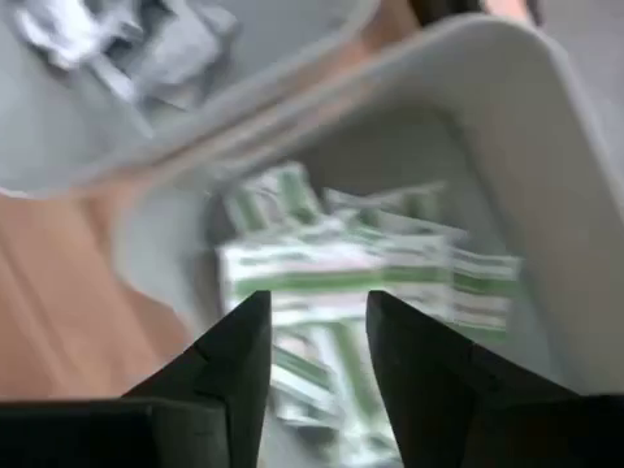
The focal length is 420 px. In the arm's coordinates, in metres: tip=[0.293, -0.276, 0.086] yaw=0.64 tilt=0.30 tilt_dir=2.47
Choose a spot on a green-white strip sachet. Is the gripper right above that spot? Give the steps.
Green-white strip sachet: at (272, 200)
Going straight down, the gripper lands at: (323, 274)
Error right in the image ≈ -0.021 m
Error up in the image ≈ 0.027 m
Image right, in the arm's axes = (cos(yaw), sin(yaw)) = (cos(0.64), sin(0.64)) = (0.802, 0.597)
Image up, in the arm's axes = (-sin(yaw), cos(yaw)) = (-0.597, 0.802)
Move = error right × image right + error up × image up = -0.021 × (0.802, 0.597) + 0.027 × (-0.597, 0.802) = (-0.033, 0.009) m
New position = tip + move = (0.293, -0.276) + (-0.033, 0.009) = (0.260, -0.267) m
Distance to move = √((-0.033)² + 0.009²) = 0.034 m
Lined up (within 0.02 m)? 0.034 ≥ 0.02, so no
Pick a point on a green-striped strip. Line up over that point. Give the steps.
Green-striped strip: at (298, 365)
Going straight down, the gripper lands at: (323, 274)
Error right in the image ≈ -0.010 m
Error up in the image ≈ -0.036 m
Image right, in the arm's axes = (cos(yaw), sin(yaw)) = (cos(0.64), sin(0.64)) = (0.802, 0.597)
Image up, in the arm's axes = (-sin(yaw), cos(yaw)) = (-0.597, 0.802)
Move = error right × image right + error up × image up = -0.010 × (0.802, 0.597) + (-0.036) × (-0.597, 0.802) = (0.013, -0.035) m
New position = tip + move = (0.293, -0.276) + (0.013, -0.035) = (0.306, -0.311) m
Distance to move = √(0.013² + (-0.035)²) = 0.037 m
Lined up to begin with (within 0.02 m)? 0.037 ≥ 0.02, so no
